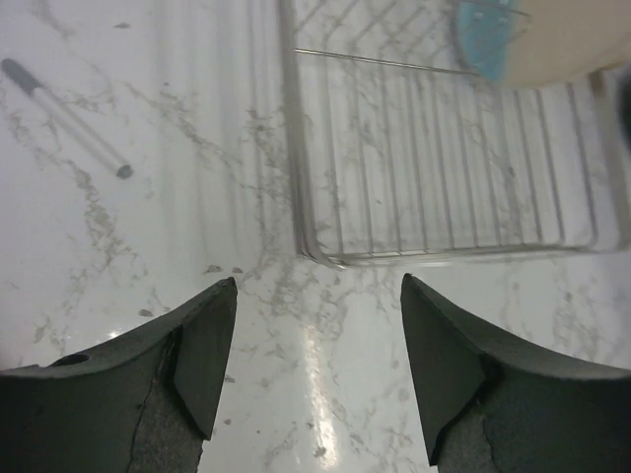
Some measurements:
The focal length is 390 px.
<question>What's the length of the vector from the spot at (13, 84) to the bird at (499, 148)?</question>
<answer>I can't tell, because I don't see any bird.</answer>
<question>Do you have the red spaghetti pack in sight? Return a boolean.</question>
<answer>False</answer>
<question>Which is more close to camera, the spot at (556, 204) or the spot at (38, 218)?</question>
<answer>Pretty sure it's the spot at (38, 218).</answer>
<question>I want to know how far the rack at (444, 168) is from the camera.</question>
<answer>42.6 centimeters or so.</answer>
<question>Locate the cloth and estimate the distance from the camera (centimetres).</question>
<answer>I don't see any cloth in this image.</answer>
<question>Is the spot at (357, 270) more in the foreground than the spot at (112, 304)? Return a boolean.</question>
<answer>False</answer>
